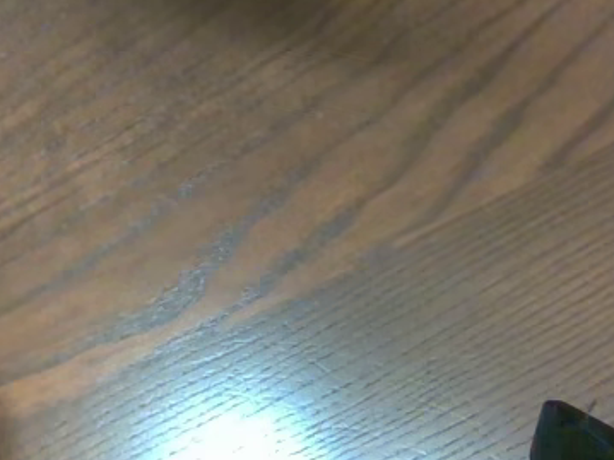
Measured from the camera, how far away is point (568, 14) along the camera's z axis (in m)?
0.222

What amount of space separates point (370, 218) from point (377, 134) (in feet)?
0.108

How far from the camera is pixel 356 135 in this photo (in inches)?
8.76

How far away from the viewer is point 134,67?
21.7cm

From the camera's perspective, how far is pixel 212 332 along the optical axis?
22.7 centimetres

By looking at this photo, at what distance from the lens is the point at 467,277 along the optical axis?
229 mm

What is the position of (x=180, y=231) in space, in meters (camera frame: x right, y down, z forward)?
(-0.052, 0.001, 0.223)

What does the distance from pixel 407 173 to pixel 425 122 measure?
0.021 meters

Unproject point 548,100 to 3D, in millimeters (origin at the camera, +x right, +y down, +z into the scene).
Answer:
(92, -50, 224)

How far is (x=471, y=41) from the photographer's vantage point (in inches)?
8.73

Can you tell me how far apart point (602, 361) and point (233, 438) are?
6.08 inches

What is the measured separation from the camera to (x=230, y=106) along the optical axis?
0.220m

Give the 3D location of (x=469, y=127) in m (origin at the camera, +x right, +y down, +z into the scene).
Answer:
(0.063, -0.040, 0.224)

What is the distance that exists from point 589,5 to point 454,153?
0.242 ft

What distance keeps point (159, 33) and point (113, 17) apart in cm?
1.9

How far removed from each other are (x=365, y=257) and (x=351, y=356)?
41 mm

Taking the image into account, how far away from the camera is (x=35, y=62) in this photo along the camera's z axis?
215 mm

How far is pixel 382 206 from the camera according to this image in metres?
0.225
